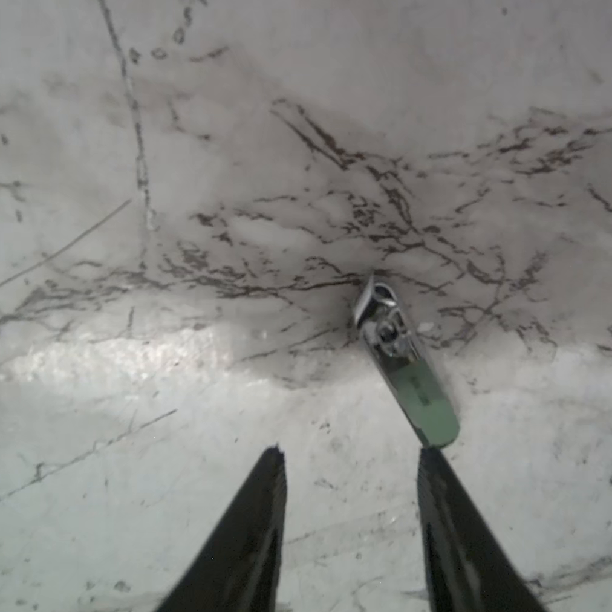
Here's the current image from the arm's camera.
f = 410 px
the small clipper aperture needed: 12 mm
